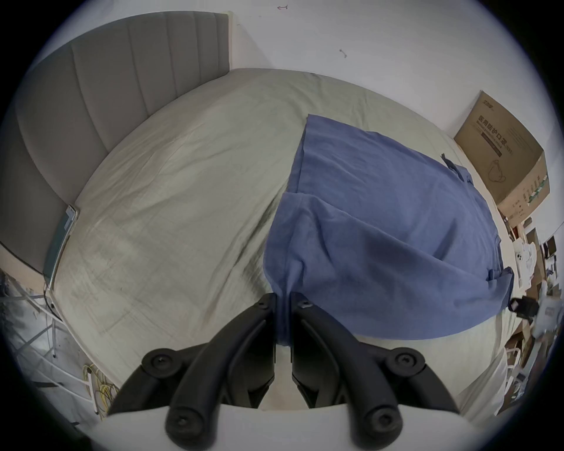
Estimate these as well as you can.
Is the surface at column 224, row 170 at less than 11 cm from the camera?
No
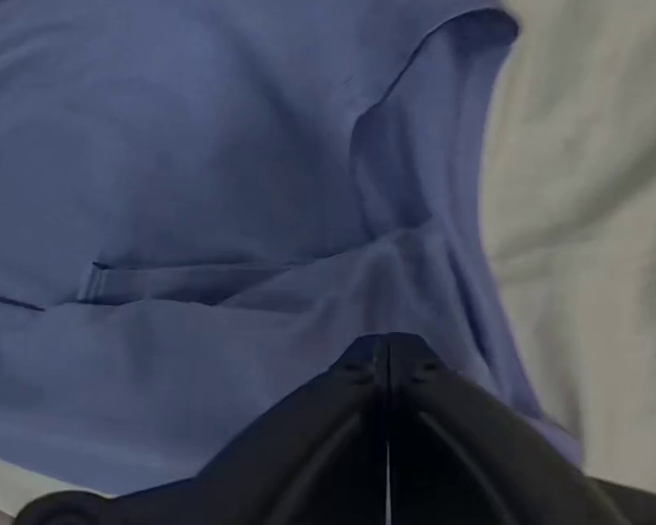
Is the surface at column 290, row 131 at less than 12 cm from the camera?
No
